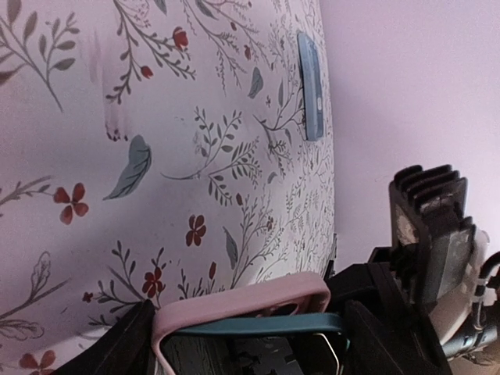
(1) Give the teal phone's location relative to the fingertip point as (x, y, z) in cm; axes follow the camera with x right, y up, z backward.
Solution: (0.3, 0.7, 1.6)
